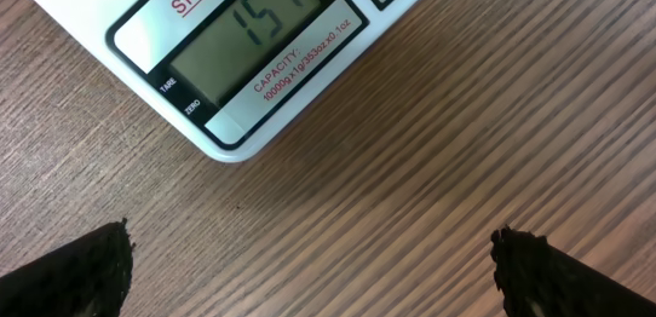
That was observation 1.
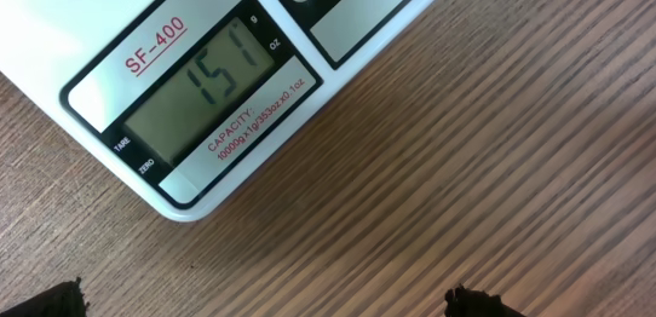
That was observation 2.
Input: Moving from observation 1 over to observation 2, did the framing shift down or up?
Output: up
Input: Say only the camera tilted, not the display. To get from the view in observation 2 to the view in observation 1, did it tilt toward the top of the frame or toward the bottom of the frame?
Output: toward the bottom of the frame
